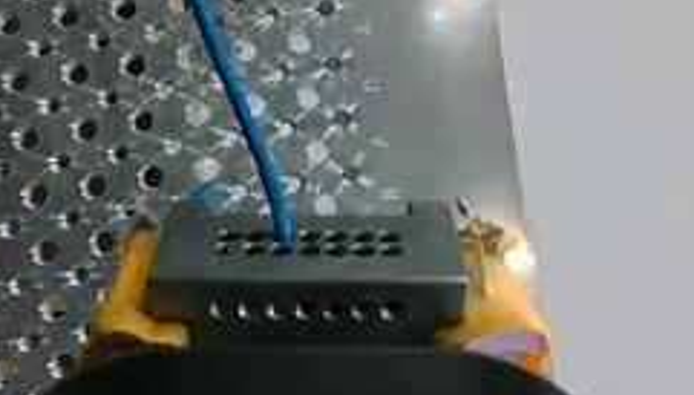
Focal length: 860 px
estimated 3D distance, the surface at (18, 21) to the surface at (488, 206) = 17.8 centimetres
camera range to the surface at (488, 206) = 31.6 centimetres
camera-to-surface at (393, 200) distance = 31.1 centimetres
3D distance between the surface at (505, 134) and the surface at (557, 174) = 2.6 centimetres
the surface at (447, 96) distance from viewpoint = 31.4 centimetres
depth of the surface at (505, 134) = 31.6 centimetres
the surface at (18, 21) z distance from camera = 29.6 centimetres
